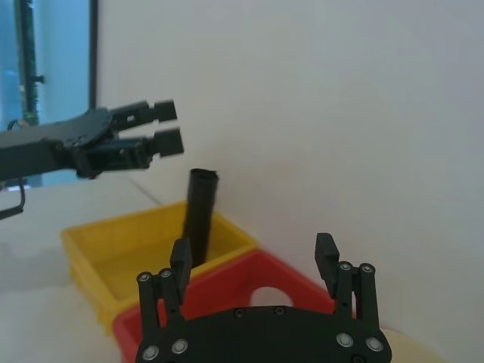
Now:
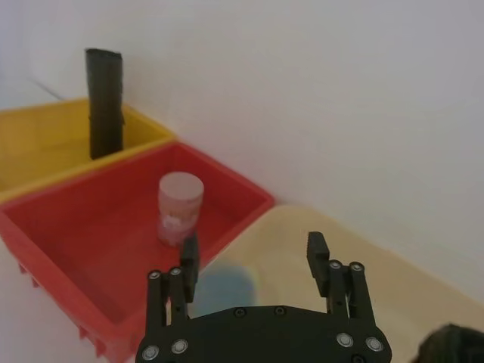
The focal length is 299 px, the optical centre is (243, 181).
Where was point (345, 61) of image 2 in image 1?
[433, 197]
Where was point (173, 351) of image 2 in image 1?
on the gripper
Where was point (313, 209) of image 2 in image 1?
[403, 337]
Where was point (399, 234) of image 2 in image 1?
out of view
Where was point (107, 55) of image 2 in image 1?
[207, 175]
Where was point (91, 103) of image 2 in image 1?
[188, 214]
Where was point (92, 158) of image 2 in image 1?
hidden
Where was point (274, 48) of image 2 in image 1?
[359, 179]
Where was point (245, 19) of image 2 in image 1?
[331, 153]
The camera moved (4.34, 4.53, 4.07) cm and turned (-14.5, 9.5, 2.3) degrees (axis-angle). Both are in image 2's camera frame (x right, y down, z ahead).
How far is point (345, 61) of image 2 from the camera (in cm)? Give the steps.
In image 1: (433, 197)
Lens distortion: small
Without the rotation = (433, 197) rotated by (14.5, -9.5, -2.3) degrees = (371, 116)
Disparity in y = 116 − 61 = 55 px
Pixels from centre = 116 − 181 = -65 px
Depth = (focal length × move down − pixels from centre × move ahead) ÷ disparity = (299 × 4.53 − (-65) × 4.07) ÷ 55 = (1354.47 − (-264.55)) ÷ 55 = 1619.02 ÷ 55 = 29.4 cm
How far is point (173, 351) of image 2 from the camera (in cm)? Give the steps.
In image 1: it moves with the camera, so can't triangulate
Depth ≈ 9.8 cm
